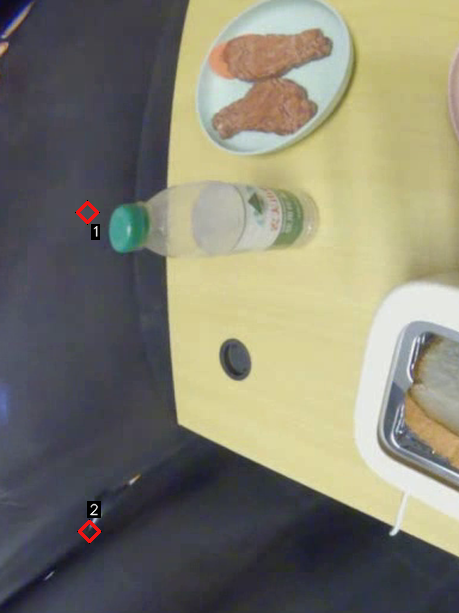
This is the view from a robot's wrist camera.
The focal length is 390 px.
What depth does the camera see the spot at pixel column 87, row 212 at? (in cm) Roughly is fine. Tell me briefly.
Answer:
Close to 54 cm.
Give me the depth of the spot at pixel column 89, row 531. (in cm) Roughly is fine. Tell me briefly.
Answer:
About 53 cm.
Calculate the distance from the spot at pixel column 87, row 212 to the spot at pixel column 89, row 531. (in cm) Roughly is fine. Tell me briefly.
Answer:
Somewhere around 48 cm.
